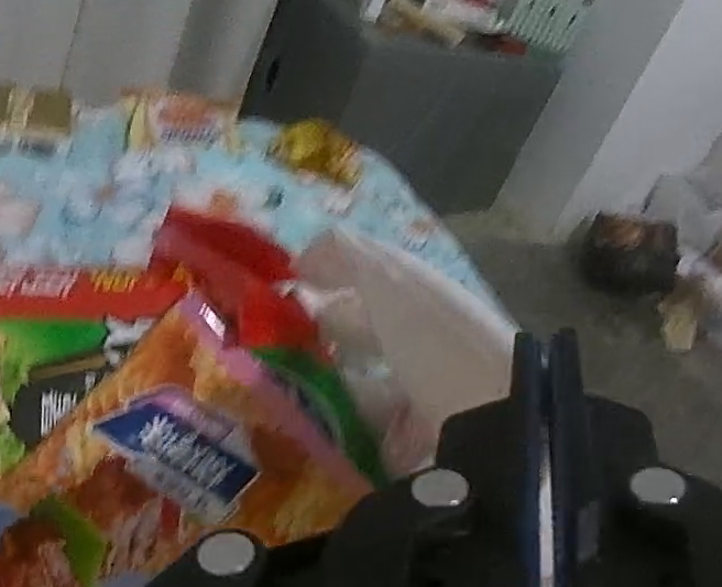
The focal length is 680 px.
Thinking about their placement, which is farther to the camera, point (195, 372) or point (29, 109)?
point (29, 109)

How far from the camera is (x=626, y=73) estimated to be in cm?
136.6

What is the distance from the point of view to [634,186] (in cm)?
165.9

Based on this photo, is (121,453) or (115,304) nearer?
(121,453)

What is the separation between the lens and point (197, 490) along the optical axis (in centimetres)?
17.9

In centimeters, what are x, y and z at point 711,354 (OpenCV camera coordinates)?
(79.3, 15.9, 140.9)

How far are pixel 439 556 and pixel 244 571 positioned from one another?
2.3cm

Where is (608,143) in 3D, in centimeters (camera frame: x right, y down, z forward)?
(56.7, -34.4, 146.3)

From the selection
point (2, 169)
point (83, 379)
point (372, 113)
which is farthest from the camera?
point (372, 113)

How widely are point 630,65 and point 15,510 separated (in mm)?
1491

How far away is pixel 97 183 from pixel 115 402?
0.812 feet

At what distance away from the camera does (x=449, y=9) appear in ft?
4.065

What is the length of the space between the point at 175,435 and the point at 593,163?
1.474 metres

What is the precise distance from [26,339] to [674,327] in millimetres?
1471

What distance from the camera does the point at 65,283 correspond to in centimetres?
20.1

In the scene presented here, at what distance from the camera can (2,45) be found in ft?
3.061

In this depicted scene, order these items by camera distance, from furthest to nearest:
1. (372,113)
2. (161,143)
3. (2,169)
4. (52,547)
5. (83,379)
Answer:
(372,113)
(161,143)
(2,169)
(83,379)
(52,547)

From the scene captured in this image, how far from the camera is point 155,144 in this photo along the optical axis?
42.5cm

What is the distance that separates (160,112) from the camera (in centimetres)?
46.9

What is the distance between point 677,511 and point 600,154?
153.8 centimetres

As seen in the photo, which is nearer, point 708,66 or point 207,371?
point 207,371

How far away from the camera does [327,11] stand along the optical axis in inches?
44.79

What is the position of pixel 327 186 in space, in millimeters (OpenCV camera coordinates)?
(-25, -76, 486)
